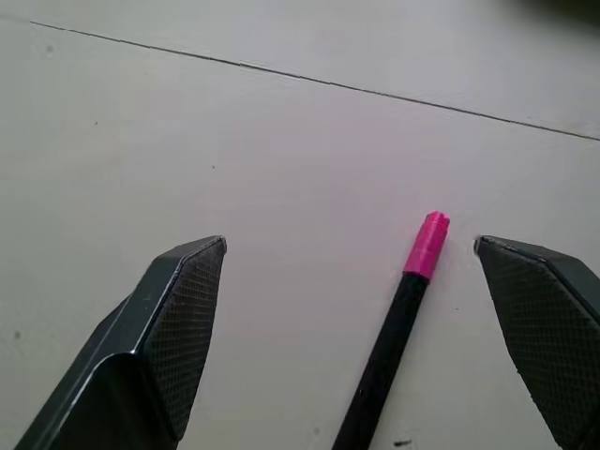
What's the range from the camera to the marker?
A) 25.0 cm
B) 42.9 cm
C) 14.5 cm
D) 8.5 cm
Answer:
C
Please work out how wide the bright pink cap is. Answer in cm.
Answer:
1.2 cm
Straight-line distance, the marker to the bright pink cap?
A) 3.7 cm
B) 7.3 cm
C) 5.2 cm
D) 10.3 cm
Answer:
C
